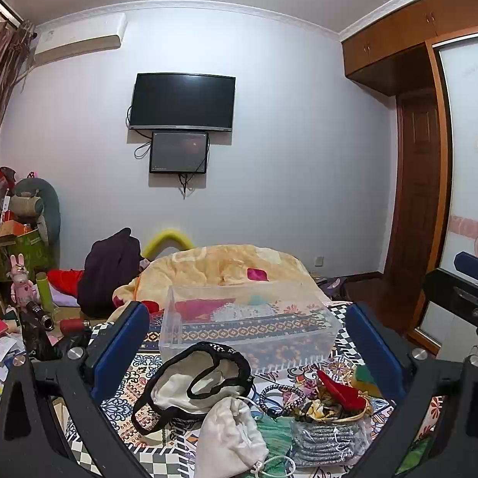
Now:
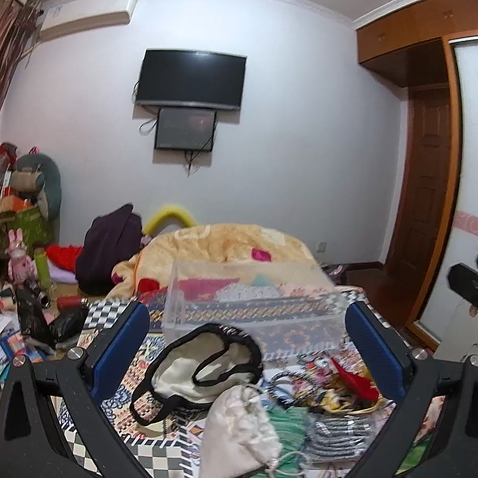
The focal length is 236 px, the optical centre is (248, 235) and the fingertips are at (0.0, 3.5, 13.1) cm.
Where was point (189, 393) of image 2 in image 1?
[186, 405]
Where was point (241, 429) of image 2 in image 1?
[229, 435]
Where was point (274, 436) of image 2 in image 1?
[262, 443]
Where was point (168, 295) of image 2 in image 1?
[164, 317]
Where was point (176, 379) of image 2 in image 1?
[173, 393]
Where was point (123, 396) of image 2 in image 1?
[126, 410]
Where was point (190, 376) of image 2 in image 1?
[185, 390]
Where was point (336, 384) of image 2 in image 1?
[324, 395]
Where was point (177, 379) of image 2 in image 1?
[174, 393]
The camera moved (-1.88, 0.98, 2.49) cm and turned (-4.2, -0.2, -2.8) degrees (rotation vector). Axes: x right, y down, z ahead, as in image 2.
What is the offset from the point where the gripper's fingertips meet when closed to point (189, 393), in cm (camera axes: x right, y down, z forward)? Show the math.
In image 1: (186, 405)
Lens distortion: too large to triangulate
Estimated depth ≈ 20.7 cm
Right of the camera ≈ -6.3 cm
Down from the camera ≈ 16.9 cm
Offset = (right, down, depth) - fingertips = (-6.3, 16.9, 20.7) - (0.0, 3.5, 13.1) = (-6.3, 13.4, 7.6) cm
Would the fingertips close on that exact spot? no
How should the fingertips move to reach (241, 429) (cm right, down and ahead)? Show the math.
In image 1: (229, 435)
Lens distortion: too large to triangulate
Estimated depth ≈ 14.2 cm
Right of the camera ≈ -0.6 cm
Down from the camera ≈ 15.6 cm
Offset = (right, down, depth) - fingertips = (-0.6, 15.6, 14.2) - (0.0, 3.5, 13.1) = (-0.6, 12.1, 1.1) cm
Would the fingertips close on that exact spot? no
